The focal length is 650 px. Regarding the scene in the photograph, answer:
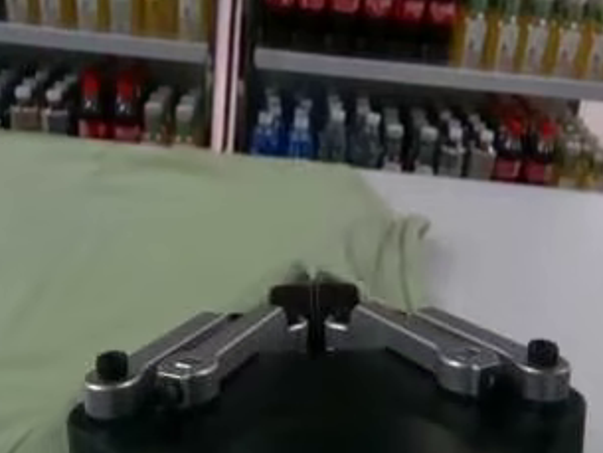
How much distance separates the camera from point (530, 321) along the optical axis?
45.9cm

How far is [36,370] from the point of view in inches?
14.29

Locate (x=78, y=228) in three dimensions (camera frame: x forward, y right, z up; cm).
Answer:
(49.7, -16.8, -0.1)

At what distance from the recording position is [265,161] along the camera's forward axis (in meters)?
0.639

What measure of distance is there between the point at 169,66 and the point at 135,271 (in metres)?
1.273

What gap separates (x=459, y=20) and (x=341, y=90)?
37.6cm

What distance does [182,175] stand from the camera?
0.591 metres

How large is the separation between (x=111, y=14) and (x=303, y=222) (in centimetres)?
104.7

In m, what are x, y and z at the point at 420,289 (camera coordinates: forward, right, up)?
(0.460, 0.084, -0.044)

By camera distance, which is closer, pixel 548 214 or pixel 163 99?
pixel 548 214

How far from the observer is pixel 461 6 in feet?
4.617

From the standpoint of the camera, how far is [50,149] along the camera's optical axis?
60.6cm

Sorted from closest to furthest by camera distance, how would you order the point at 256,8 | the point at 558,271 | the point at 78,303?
the point at 78,303, the point at 558,271, the point at 256,8

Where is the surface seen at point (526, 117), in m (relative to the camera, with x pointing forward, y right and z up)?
(1.580, 0.558, 0.269)

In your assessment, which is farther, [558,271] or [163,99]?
[163,99]

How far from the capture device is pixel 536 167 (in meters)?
1.530

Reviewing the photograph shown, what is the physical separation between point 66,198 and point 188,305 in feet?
0.574

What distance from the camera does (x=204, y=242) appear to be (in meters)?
0.498

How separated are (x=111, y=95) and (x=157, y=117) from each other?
12.9cm

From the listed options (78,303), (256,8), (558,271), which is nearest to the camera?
(78,303)

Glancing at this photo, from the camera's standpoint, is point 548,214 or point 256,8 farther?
point 256,8

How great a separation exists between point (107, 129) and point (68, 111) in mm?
93

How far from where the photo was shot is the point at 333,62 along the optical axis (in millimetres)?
1400
